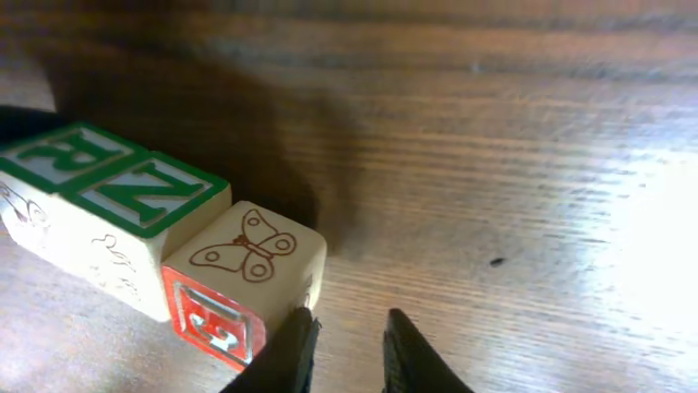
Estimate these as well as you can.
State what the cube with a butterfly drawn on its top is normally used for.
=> It is a toy block that children stack, build with and learn from.
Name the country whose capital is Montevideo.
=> Uruguay
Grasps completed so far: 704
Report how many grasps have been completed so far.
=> 704 grasps
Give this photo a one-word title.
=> Blocks
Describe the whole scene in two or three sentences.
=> Pale toy blocks sit in a row on a worn, brown wooden surface at the left of the view. Green letters show on the tops of two of them, and the nearest one has a butterfly on top and a red-framed picture on its side. Two dark gripper tips reach in from the bottom edge, and a bright glare lights the right side.
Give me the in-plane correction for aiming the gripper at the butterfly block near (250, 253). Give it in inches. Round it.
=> 1 inch to the left, then 1 inch up
